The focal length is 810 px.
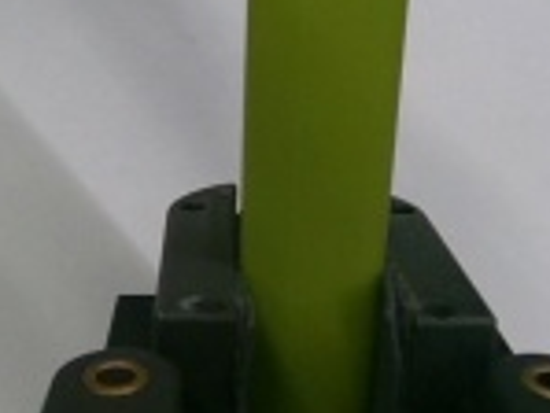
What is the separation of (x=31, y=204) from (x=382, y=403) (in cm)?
12.0

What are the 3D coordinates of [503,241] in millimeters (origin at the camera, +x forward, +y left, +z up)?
(218, -60, -9)

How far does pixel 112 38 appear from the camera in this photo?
21.6 centimetres

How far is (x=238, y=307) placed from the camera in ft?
0.252

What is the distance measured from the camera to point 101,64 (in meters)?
0.209

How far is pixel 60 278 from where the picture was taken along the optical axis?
0.565 ft

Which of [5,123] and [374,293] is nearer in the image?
[374,293]

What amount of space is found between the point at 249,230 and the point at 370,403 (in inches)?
0.90

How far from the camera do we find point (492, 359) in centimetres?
7.5

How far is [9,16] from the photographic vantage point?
0.686ft

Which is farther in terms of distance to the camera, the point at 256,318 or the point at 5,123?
the point at 5,123

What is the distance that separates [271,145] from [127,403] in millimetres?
28

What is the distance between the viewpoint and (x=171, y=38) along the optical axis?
0.729 ft

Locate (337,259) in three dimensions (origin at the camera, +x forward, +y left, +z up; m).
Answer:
(0.081, -0.006, -0.005)

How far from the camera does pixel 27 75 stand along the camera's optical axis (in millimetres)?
200

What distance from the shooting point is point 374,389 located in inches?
3.35

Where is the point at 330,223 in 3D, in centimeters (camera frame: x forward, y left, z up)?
(8.0, -0.5, -0.2)

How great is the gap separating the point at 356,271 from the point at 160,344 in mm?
21

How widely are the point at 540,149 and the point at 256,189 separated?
0.594 ft
